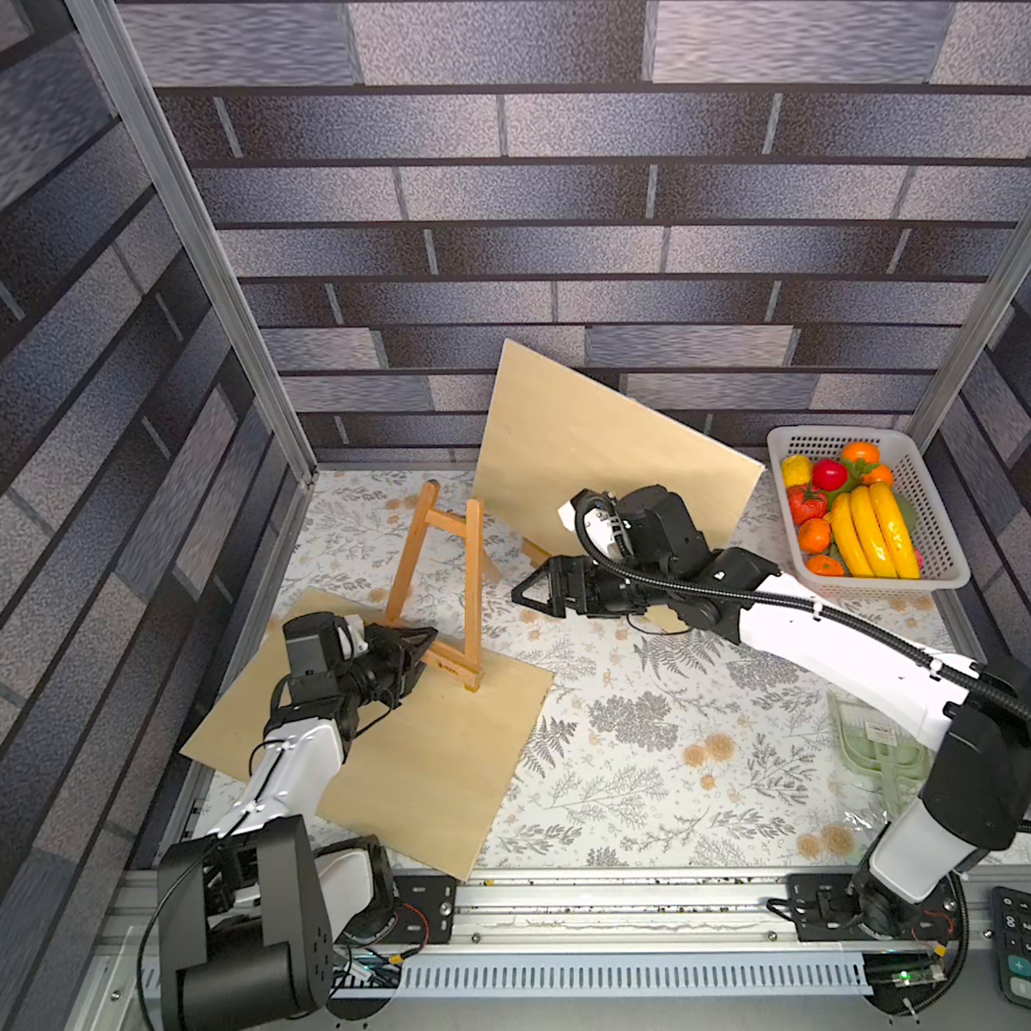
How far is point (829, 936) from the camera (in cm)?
73.7
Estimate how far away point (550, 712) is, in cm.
92.0
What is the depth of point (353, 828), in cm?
82.6
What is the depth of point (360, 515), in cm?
116.2
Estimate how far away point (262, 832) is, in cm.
43.8
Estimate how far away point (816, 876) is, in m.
0.776
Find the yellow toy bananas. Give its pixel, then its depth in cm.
(874, 539), 100.4 cm
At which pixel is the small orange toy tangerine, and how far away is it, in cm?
(815, 534), 105.9 cm
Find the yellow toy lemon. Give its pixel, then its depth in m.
(796, 470), 1.137 m
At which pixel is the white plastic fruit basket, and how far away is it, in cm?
(860, 513), 102.7 cm
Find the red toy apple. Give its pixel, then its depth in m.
(829, 474), 1.097 m
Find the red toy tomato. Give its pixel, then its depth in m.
(805, 507), 1.092 m
